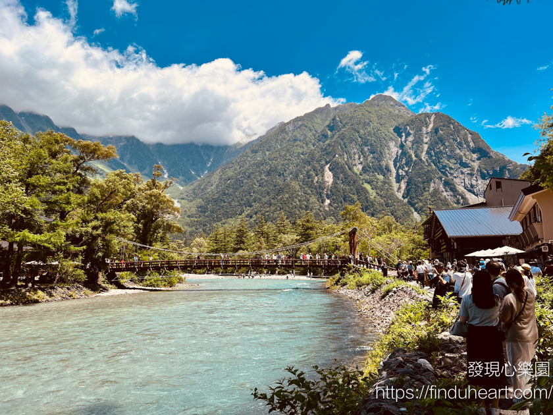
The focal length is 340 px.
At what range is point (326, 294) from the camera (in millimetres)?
29531

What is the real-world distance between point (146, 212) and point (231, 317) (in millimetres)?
26492

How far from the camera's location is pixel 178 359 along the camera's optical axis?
10406mm

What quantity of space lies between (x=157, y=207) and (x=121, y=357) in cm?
3140

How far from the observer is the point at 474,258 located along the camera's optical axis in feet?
86.2

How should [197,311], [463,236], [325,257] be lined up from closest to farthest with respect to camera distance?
[197,311] → [463,236] → [325,257]

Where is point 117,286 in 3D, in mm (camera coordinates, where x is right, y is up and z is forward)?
(-17017, -8421, 36250)

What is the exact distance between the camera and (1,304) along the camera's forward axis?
22.0 meters

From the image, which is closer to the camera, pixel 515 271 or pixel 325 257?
pixel 515 271

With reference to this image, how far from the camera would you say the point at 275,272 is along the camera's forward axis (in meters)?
64.4

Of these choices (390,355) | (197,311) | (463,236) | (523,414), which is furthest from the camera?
(463,236)

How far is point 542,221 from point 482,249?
28.5 feet

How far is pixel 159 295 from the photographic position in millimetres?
31891

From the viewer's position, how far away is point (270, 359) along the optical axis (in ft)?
33.6

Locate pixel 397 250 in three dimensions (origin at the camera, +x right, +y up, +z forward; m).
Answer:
(19.51, -6.96, 54.69)

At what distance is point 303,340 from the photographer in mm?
12297

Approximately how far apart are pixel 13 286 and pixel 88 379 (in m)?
20.5

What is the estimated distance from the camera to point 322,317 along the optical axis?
1734cm

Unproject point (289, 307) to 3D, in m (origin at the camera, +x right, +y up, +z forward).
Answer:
(0.87, -6.41, 21.78)

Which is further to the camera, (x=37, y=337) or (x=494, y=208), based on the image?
(x=494, y=208)

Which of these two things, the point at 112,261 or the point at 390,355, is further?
the point at 112,261

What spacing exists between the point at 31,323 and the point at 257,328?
1117 cm

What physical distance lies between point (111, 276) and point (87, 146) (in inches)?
560
